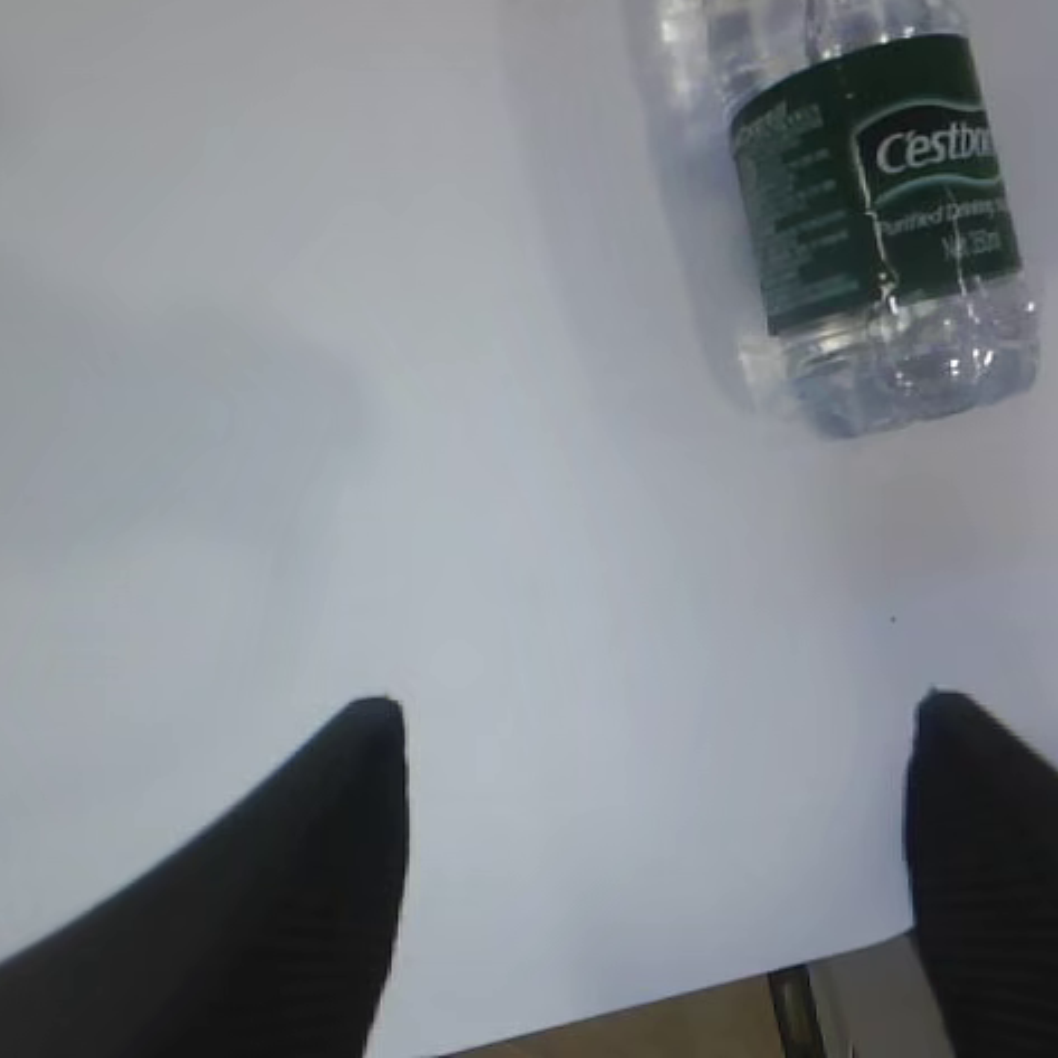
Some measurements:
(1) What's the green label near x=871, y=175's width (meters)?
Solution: ~0.056 m
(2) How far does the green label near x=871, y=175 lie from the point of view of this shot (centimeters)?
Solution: ~24.1 cm
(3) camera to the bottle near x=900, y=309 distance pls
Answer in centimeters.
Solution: ~24.4 cm
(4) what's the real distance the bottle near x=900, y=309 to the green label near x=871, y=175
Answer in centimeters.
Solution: ~3.0 cm
